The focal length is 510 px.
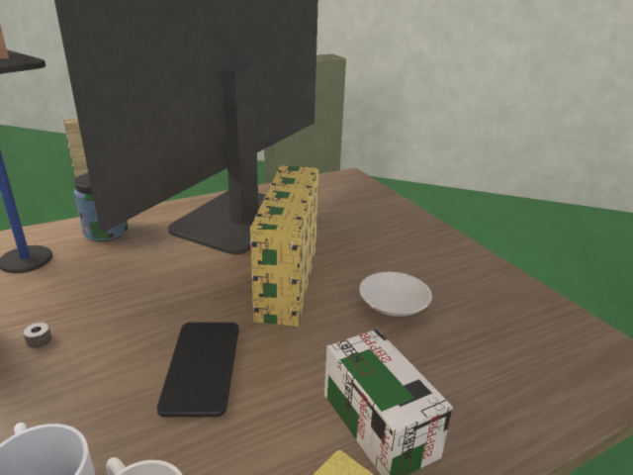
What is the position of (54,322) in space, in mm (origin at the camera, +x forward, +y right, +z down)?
(691, -353, 114)

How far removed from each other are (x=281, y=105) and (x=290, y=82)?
0.166 feet

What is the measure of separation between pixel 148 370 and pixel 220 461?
6.42 inches

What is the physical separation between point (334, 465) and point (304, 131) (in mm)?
2129

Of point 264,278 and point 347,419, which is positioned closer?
point 347,419

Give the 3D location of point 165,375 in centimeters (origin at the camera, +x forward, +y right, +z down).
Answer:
(61.1, -18.0, 16.5)

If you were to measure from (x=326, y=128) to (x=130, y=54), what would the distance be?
6.320 feet

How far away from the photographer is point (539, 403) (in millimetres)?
591

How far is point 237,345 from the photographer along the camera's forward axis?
26.02 inches

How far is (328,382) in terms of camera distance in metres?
0.571

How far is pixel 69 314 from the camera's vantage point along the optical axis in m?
0.706

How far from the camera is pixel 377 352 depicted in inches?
21.54

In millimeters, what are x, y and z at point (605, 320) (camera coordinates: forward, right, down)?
(2150, 1216, 347)

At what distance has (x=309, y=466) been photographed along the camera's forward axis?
0.509m

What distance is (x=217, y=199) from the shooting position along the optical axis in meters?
1.022

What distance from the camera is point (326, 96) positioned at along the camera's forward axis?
244.4 cm

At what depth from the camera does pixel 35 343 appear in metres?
0.641

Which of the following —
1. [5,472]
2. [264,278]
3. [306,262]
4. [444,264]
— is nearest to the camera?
[5,472]

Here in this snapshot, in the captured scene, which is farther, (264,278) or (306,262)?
(306,262)

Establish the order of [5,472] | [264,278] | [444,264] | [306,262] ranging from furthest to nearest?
1. [444,264]
2. [306,262]
3. [264,278]
4. [5,472]

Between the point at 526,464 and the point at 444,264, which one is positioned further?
the point at 444,264

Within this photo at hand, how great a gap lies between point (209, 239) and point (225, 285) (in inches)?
5.10

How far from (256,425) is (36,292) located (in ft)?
1.364
